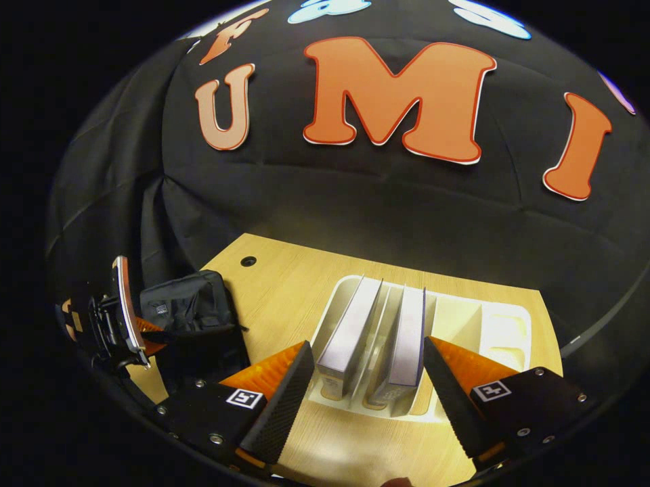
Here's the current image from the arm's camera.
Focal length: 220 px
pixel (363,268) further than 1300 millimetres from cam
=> nope
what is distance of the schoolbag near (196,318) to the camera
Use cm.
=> ~42.1 centimetres
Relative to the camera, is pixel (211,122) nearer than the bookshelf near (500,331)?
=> nope
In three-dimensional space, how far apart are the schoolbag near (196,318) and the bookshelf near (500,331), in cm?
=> ~60.7 centimetres
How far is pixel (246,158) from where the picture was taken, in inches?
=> ~21.2 inches
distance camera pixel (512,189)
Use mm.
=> ~300 millimetres
